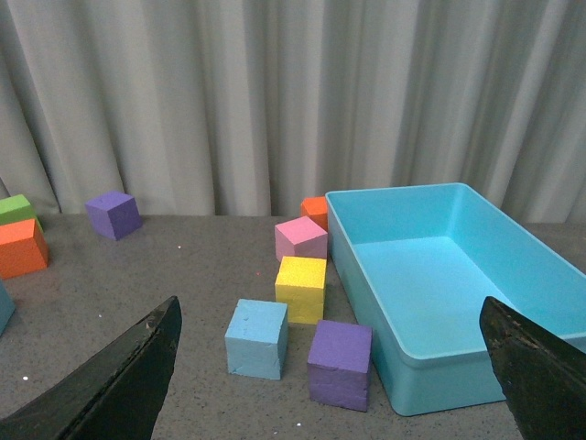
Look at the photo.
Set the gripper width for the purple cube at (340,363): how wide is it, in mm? ~58 mm.
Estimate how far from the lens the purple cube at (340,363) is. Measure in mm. ~342 mm.
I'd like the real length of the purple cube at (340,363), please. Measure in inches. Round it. ~3 in.
